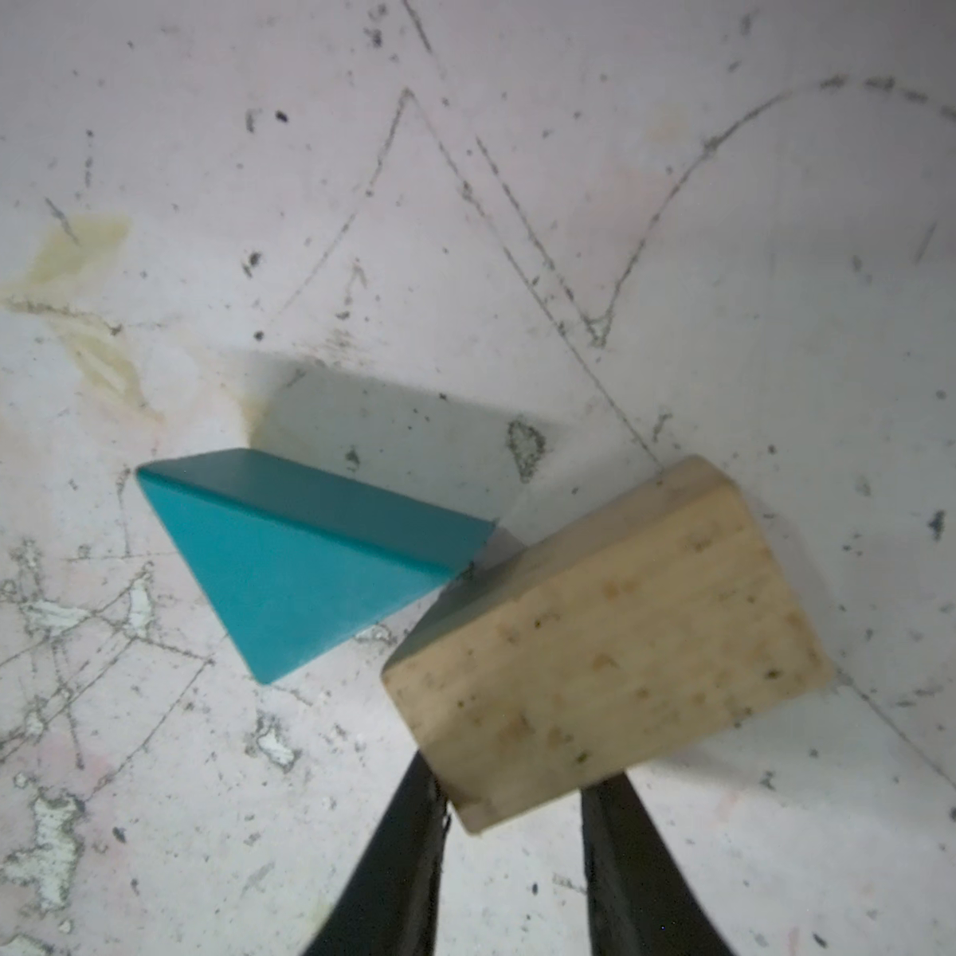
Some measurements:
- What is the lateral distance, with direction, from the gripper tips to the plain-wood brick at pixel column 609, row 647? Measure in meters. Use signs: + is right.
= 0.014
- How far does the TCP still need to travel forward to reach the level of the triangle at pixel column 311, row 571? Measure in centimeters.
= 0.5
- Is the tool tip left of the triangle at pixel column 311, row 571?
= Nope
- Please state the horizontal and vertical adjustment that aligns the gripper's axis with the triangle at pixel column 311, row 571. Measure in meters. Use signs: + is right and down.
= [-0.031, -0.037]
